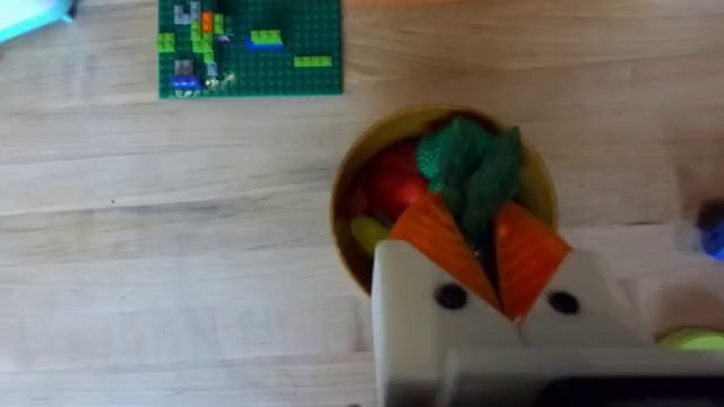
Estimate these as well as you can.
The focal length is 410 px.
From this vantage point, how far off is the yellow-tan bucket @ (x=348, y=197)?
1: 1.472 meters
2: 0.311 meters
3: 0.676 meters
2: 0.311 meters
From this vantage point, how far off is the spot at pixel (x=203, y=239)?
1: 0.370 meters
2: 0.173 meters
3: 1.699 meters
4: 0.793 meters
1: 0.370 meters
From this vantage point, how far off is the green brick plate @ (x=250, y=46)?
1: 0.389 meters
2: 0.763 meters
1: 0.389 meters
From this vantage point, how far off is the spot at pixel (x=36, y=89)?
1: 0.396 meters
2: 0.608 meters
1: 0.396 meters
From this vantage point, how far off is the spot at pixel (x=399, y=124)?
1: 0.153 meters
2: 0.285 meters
2: 0.285 meters
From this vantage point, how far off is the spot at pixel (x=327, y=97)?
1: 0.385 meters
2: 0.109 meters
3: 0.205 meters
1: 0.385 meters
